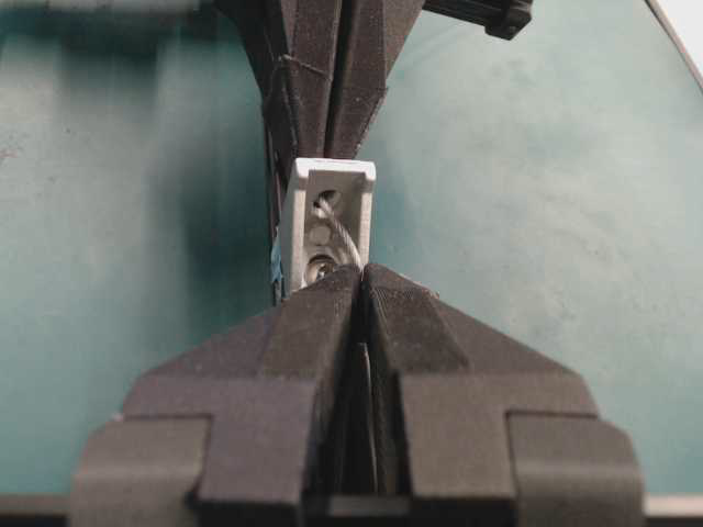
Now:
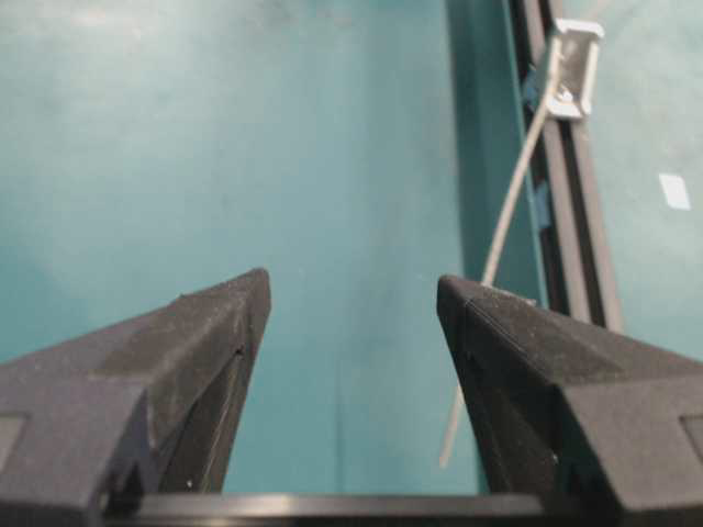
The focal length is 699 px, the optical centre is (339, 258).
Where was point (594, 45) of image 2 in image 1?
[366, 192]
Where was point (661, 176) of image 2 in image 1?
hidden
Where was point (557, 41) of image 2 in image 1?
[297, 193]
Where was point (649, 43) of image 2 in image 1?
[474, 149]
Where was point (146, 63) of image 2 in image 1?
out of view
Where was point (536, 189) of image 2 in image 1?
hidden
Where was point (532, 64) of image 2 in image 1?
[278, 216]
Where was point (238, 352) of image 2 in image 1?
on the gripper
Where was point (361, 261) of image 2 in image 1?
out of view
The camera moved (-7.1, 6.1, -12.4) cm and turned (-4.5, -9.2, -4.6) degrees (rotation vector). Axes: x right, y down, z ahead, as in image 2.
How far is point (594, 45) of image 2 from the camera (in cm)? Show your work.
Same point in image 1: (366, 192)
Lens distortion: small
With the camera's turn undone = (366, 192) rotated by (4.5, 9.2, 4.6) degrees = (489, 141)
Disparity in x = 489 − 594 = -105 px
Pixels from centre = 489 − 339 = 150 px
Depth = (focal length × move right − pixels from centre × move ahead) / disparity = (699 × (-7.1) − 150 × (-12.4)) / (-105) = (-4962.9 − (-1860)) / (-105) = -3102.9 / (-105) = 29.6 cm
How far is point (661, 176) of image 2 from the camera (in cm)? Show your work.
Same point in image 1: hidden, so can't triangulate
Depth by eye ≈ 33.1 cm
